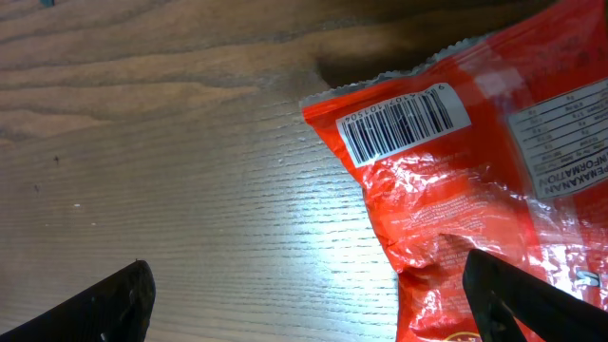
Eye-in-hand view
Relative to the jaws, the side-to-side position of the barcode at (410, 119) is 4.0 cm right.
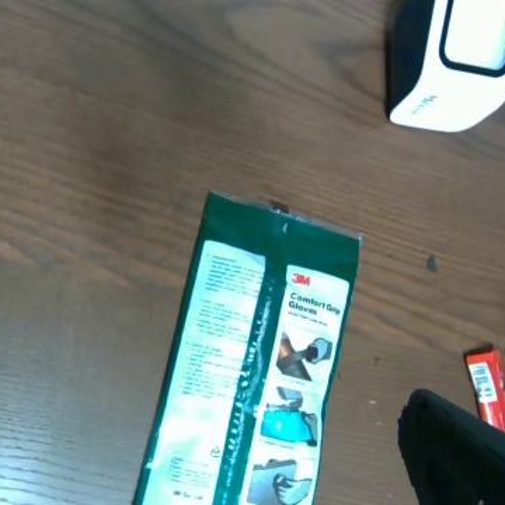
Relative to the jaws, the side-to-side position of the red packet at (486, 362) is 26.7 cm right.
